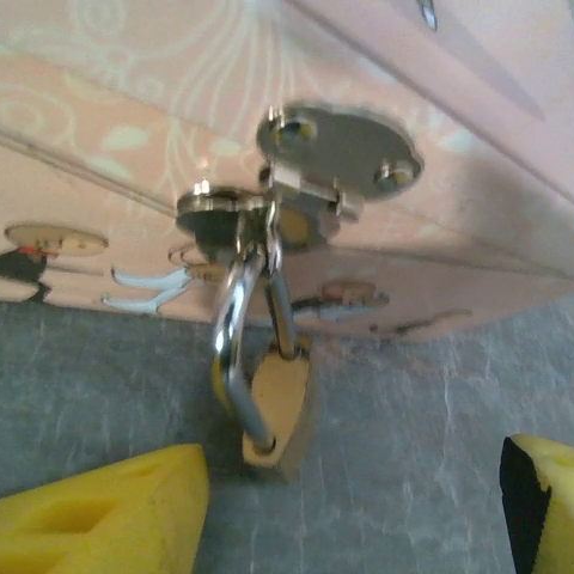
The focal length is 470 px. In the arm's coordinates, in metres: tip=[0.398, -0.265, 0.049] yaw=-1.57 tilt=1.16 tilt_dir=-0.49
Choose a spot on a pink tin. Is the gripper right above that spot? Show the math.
Pink tin: at (490, 179)
Spot straight below the gripper: (288, 471)
Error right in the image ≈ -0.020 m (measured in the arm's xy plane; from this camera angle, the point appears right of the landing spot)
Error up in the image ≈ 0.033 m
Image right, in the arm's axes = (cos(yaw), sin(yaw)) = (cos(-1.57), sin(-1.57)) = (0.001, -1.000)
Image up, in the arm's axes = (-sin(yaw), cos(yaw)) = (1.000, 0.001)
Move = error right * image right + error up * image up = -0.020 * (0.001, -1.000) + 0.033 * (1.000, 0.001) = (0.033, 0.020) m
Target = tip + move = (0.398, -0.265) + (0.033, 0.020) = (0.431, -0.245) m
Distance to move = sqrt(0.033^2 + 0.020^2) = 0.039 m
Lined up (within 0.02 m)? 0.039 >= 0.02, so no
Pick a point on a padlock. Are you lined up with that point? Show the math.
Padlock: at (275, 413)
Spot straight below the gripper: (288, 471)
Error right in the image ≈ -0.012 m
Error up in the image ≈ 0.010 m
Image right, in the arm's axes = (cos(yaw), sin(yaw)) = (cos(-1.57), sin(-1.57)) = (0.001, -1.000)
Image up, in the arm's axes = (-sin(yaw), cos(yaw)) = (1.000, 0.001)
Move = error right * image right + error up * image up = -0.012 * (0.001, -1.000) + 0.010 * (1.000, 0.001) = (0.010, 0.012) m
Target = tip + move = (0.398, -0.265) + (0.010, 0.012) = (0.408, -0.253) m
Distance to move = sqrt(0.010^2 + 0.012^2) = 0.016 m
Lined up (within 0.02 m)? 0.016 < 0.02, so yes
